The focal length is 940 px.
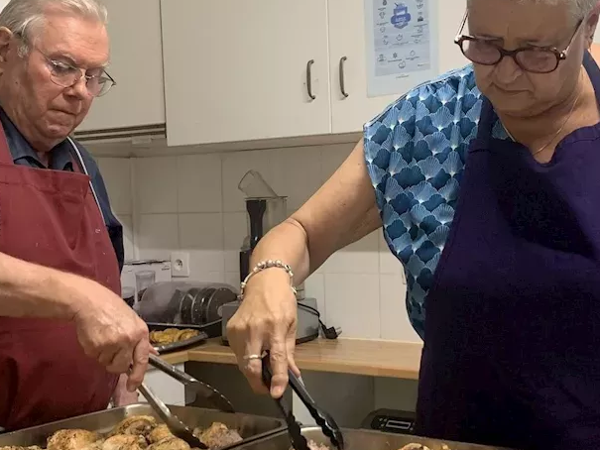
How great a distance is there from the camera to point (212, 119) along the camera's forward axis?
3.18 m

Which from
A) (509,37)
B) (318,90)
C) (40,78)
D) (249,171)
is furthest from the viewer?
(249,171)

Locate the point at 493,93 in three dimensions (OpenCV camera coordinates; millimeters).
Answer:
(261, -177, 1274)

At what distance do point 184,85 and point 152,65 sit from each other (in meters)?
0.18

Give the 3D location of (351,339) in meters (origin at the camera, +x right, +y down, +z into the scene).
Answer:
(0.19, 0.41, 3.39)

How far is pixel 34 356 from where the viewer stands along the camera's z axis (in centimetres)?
167

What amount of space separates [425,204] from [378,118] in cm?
18

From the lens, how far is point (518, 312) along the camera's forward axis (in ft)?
4.20

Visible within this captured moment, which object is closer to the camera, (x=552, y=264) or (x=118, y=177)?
(x=552, y=264)

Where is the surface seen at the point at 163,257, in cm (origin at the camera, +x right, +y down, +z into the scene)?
(-56, 13, 388)

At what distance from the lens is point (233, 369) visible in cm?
334

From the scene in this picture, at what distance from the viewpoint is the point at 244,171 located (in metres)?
3.61

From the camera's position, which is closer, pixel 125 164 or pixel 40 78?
pixel 40 78

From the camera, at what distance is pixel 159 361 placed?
1.55 meters

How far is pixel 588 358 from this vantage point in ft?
4.14

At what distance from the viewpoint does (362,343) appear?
329 cm

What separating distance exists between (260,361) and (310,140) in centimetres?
205

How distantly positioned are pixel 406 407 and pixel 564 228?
6.79ft

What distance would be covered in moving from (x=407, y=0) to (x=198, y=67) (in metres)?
0.81

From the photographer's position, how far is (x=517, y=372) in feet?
4.21

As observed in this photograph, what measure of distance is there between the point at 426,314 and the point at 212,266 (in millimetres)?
2401

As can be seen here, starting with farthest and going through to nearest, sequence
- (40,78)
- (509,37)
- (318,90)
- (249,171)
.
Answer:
(249,171) > (318,90) > (40,78) > (509,37)
